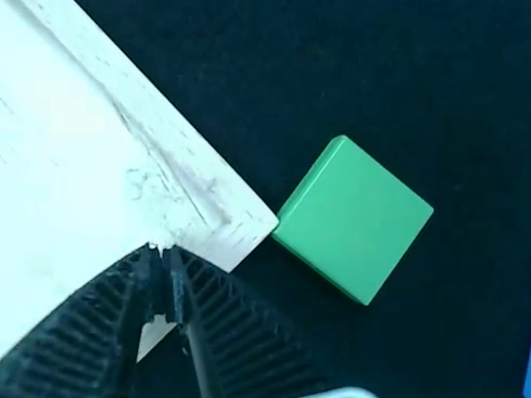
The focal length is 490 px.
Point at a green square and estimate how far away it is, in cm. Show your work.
Position in the image: (355, 218)
Endpoints: (301, 181), (402, 257)
Size in the image = sqrt((402 - 301)^2 + (257 - 181)^2) = 126 px
True size: about 3.7 cm
Distance from the camera = focal length * true size / size in the image = 490 * 3.7 / 126 = 14.4 cm
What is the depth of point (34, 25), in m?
0.135
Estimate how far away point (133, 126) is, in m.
0.139
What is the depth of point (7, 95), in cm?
13.5
